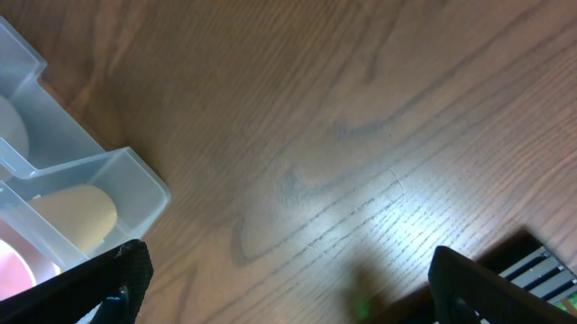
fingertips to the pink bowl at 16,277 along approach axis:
8 centimeters
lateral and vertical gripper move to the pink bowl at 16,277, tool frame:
19 centimeters to the left / 9 centimeters down
